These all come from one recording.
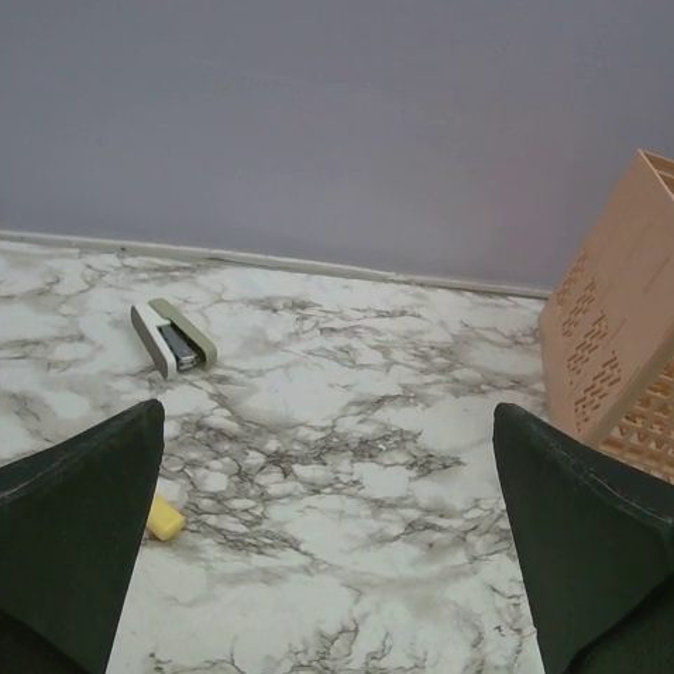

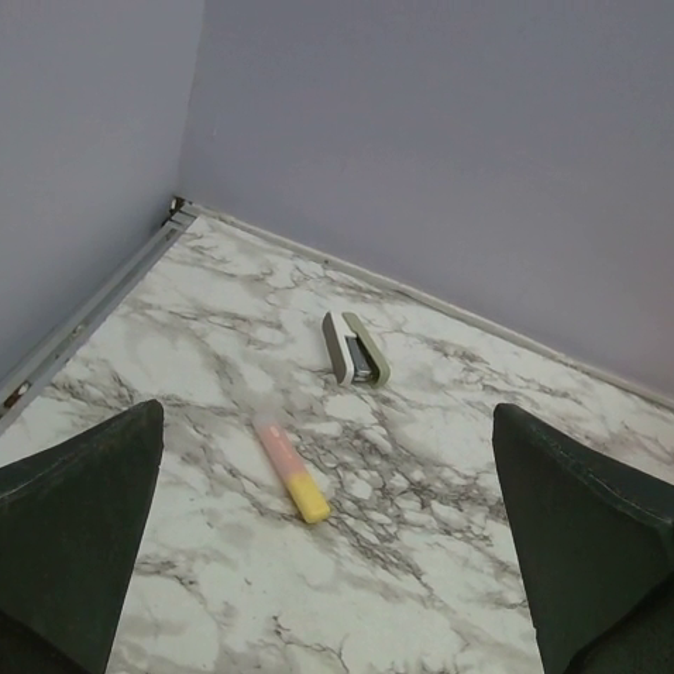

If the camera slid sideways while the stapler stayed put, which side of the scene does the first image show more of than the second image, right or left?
Right.
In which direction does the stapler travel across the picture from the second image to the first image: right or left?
Left.
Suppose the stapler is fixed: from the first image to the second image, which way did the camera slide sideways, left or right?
Left.
